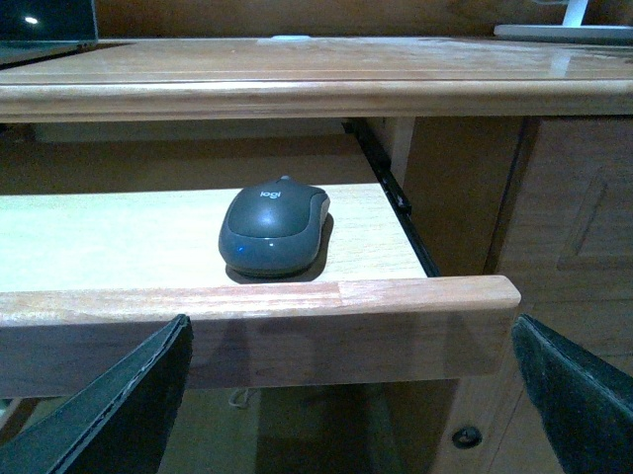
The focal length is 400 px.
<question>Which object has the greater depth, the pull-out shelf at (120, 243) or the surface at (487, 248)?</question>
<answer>the surface at (487, 248)</answer>
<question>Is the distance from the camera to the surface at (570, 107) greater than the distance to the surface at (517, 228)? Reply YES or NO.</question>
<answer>NO</answer>
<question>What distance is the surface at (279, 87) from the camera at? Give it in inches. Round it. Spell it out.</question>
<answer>eleven inches</answer>
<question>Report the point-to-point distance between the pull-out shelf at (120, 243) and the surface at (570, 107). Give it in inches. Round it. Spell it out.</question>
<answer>fourteen inches</answer>
